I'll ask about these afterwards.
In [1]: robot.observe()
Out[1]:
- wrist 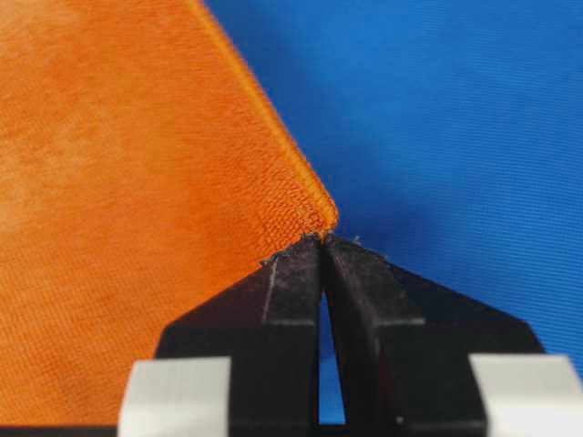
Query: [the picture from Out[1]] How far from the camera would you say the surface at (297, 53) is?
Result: Looking through the camera, the surface at (297, 53) is about 23.1 cm away.
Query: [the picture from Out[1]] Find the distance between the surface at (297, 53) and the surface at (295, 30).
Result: The segment joining the surface at (297, 53) and the surface at (295, 30) has a length of 1.0 cm.
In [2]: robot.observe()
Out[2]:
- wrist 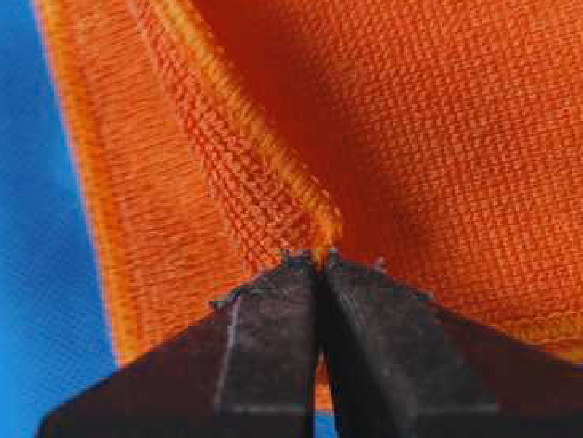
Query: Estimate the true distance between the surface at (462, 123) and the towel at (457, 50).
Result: The towel at (457, 50) lies at a distance from the surface at (462, 123) of about 1.3 cm.
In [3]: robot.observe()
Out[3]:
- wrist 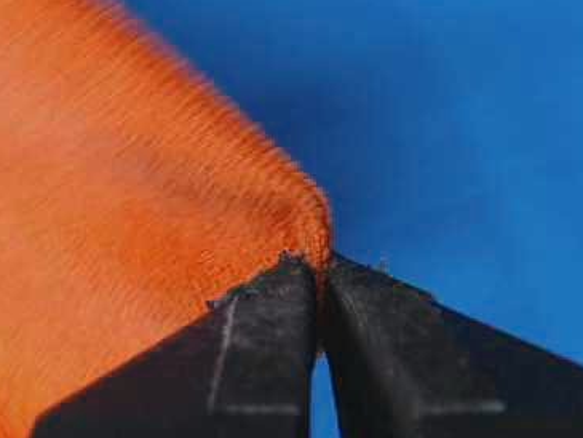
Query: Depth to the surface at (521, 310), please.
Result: Looking through the camera, the surface at (521, 310) is about 30.1 cm away.
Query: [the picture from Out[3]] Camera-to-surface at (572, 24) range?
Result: Looking through the camera, the surface at (572, 24) is about 32.4 cm away.
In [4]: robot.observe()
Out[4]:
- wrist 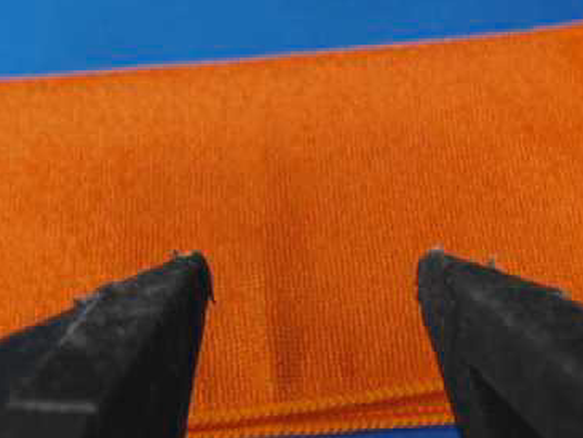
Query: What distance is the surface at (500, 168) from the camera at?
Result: In this image, the depth of the surface at (500, 168) is roughly 36.6 cm.
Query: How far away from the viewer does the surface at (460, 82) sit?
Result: The z-distance from the camera to the surface at (460, 82) is 38.8 cm.
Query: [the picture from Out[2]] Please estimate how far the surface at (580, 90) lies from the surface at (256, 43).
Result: The estimated distance from the surface at (256, 43) to the surface at (580, 90) is 5.9 cm.
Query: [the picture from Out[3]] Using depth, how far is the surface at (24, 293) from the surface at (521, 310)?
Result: The real-world distance between the surface at (24, 293) and the surface at (521, 310) is approximately 14.0 cm.
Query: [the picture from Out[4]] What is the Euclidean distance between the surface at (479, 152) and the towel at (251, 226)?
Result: A string stretched from the surface at (479, 152) to the towel at (251, 226) would measure 8.8 cm.
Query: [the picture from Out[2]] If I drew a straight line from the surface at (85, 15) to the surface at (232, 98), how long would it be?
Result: The surface at (85, 15) and the surface at (232, 98) are 3.8 cm apart.
